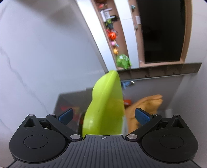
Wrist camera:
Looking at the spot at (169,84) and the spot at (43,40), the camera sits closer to the spot at (43,40).
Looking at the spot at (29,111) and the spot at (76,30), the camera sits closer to the spot at (29,111).
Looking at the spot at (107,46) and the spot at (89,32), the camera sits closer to the spot at (89,32).
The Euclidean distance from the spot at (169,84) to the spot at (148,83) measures 0.69 m.
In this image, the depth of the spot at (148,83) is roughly 2.49 m.
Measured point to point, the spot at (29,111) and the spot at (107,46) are 1.69 m apart.
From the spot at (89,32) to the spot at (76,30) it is 1.19 m.
